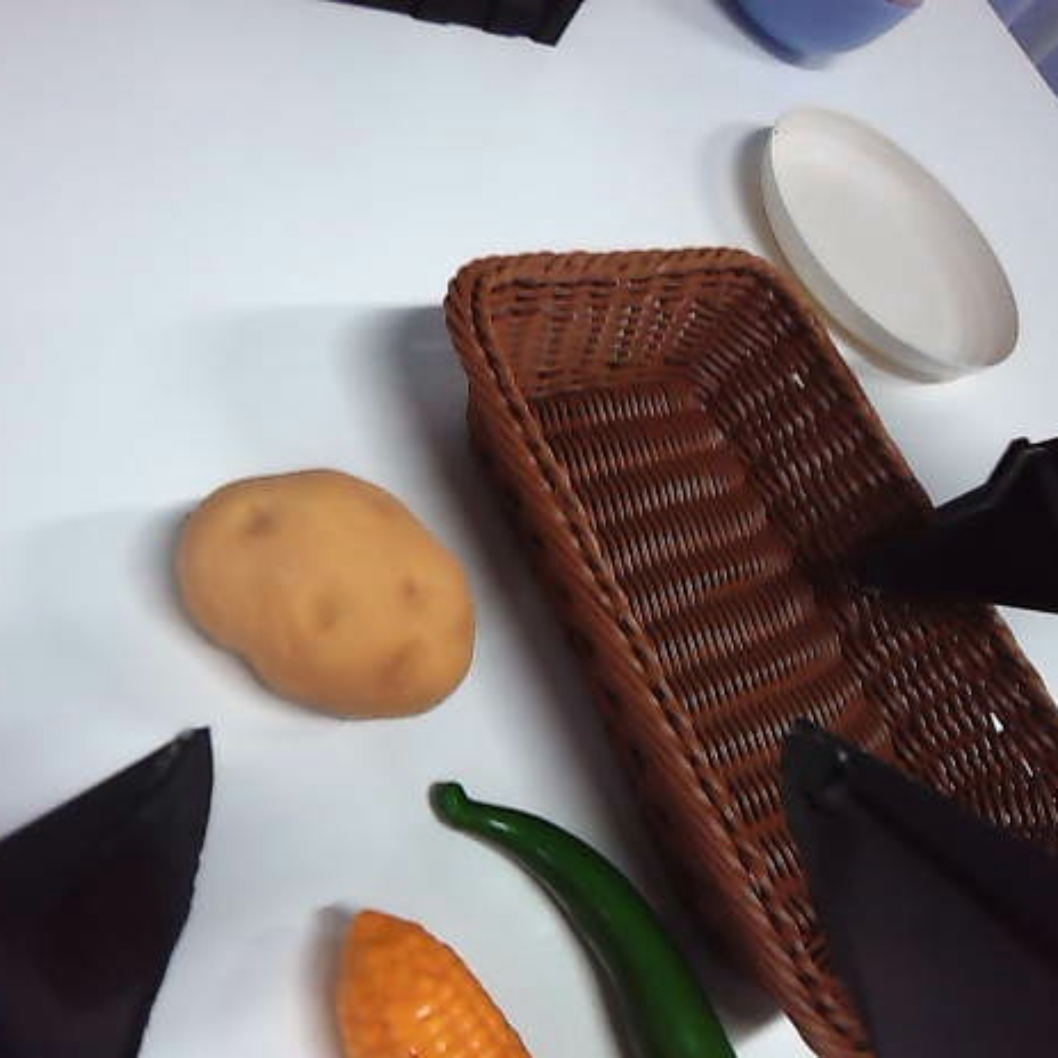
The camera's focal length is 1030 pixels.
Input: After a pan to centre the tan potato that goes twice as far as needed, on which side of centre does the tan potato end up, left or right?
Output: right
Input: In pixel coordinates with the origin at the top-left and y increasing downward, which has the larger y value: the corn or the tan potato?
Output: the corn
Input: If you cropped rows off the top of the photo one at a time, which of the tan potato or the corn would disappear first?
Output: the tan potato
